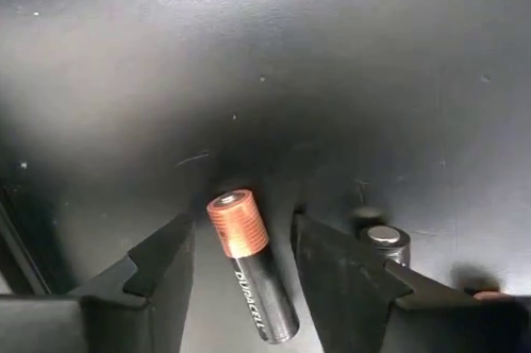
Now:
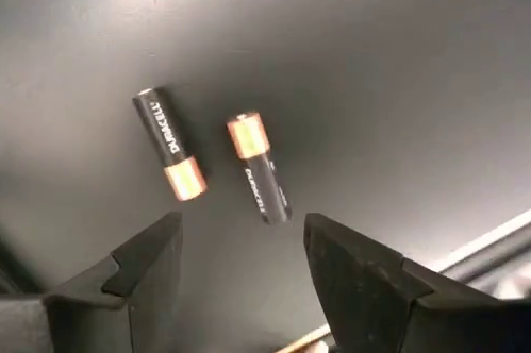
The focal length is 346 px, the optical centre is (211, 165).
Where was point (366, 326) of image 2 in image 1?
on the gripper
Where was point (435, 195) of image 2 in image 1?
out of view
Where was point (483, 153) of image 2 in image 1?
out of view
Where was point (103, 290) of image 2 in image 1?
on the gripper
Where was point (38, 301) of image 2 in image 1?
on the gripper
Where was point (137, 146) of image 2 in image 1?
hidden
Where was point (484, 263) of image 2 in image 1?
out of view
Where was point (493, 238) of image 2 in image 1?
out of view
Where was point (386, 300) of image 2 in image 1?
on the gripper
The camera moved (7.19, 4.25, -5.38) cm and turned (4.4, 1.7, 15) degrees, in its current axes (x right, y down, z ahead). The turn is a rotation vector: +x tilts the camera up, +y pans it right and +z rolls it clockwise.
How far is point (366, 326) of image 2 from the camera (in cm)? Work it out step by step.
Match in image 1: it moves with the camera, so can't triangulate
Depth ≈ 6.9 cm
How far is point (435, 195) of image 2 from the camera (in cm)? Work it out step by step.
Match in image 1: out of view, so can't triangulate
Depth ≈ 16.8 cm
